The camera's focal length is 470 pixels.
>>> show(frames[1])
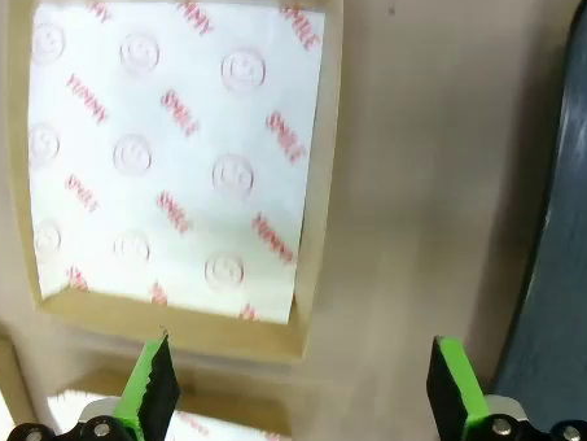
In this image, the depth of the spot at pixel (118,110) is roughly 0.191 metres.
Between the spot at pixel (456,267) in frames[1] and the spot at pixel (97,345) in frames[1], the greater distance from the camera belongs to the spot at pixel (97,345) in frames[1].
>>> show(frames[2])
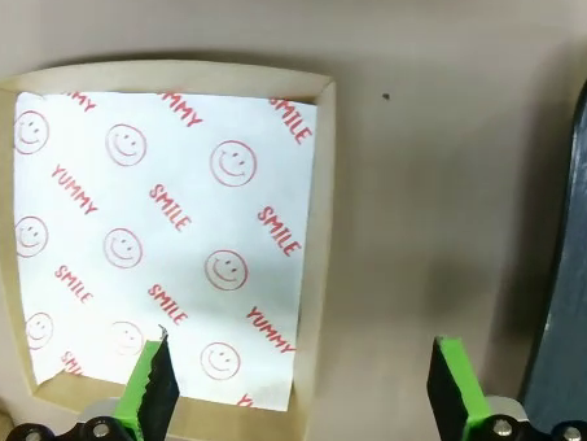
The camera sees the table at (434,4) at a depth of 0.151 metres.
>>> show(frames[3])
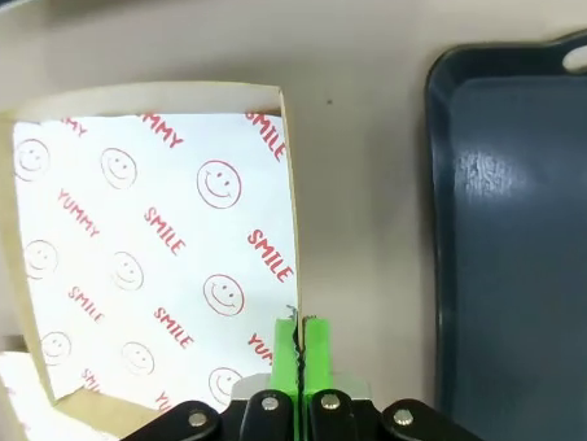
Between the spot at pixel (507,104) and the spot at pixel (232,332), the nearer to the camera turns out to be the spot at pixel (232,332).
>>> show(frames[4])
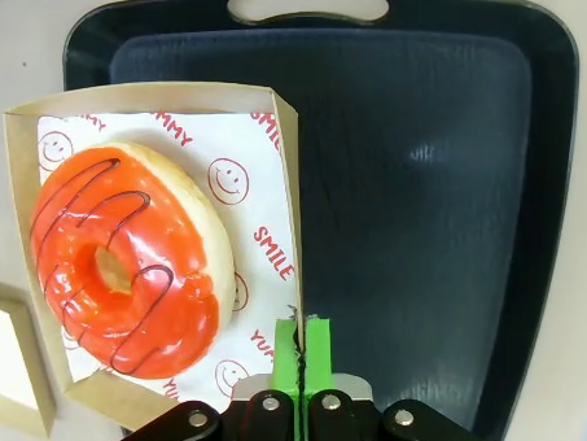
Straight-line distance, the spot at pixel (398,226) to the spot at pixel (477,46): 0.113 metres.
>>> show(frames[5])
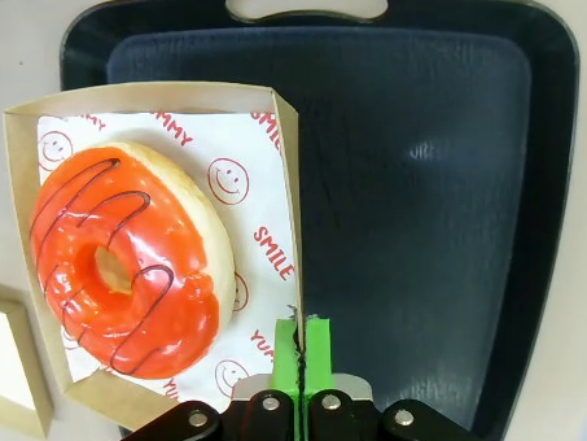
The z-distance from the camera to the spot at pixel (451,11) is 0.215 metres.
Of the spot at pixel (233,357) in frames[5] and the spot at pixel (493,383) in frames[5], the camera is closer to the spot at pixel (233,357) in frames[5].
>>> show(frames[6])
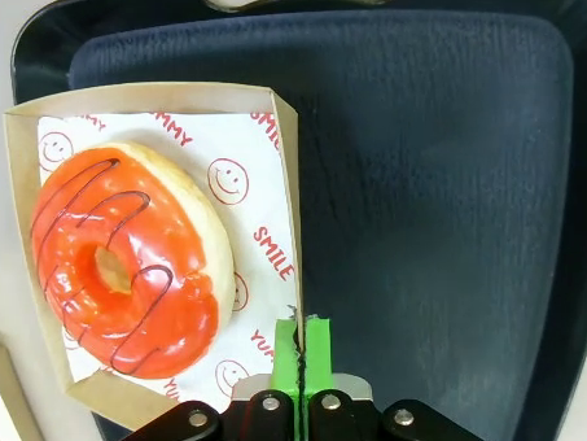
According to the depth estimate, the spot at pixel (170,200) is 0.147 metres from the camera.
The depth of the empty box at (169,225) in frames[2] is 0.187 metres.
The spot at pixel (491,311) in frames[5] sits 0.277 metres from the camera.
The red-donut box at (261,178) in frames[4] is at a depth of 0.154 metres.
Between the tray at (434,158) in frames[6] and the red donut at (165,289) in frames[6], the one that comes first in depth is the red donut.
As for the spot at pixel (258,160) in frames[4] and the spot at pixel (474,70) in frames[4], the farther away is the spot at pixel (474,70) in frames[4].
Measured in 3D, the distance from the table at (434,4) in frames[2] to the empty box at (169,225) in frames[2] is 0.133 metres.
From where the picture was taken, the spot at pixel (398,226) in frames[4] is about 0.271 metres away.
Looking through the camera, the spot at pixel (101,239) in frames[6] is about 0.153 metres away.
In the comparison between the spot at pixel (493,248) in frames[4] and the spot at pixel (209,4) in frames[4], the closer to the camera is the spot at pixel (209,4) in frames[4].
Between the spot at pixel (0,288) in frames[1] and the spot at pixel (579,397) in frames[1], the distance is 0.335 metres.
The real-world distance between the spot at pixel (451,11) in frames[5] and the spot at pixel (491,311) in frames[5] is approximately 0.182 metres.
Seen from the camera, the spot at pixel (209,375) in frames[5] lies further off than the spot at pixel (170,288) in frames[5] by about 0.037 metres.
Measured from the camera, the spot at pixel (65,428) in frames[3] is 0.383 metres away.
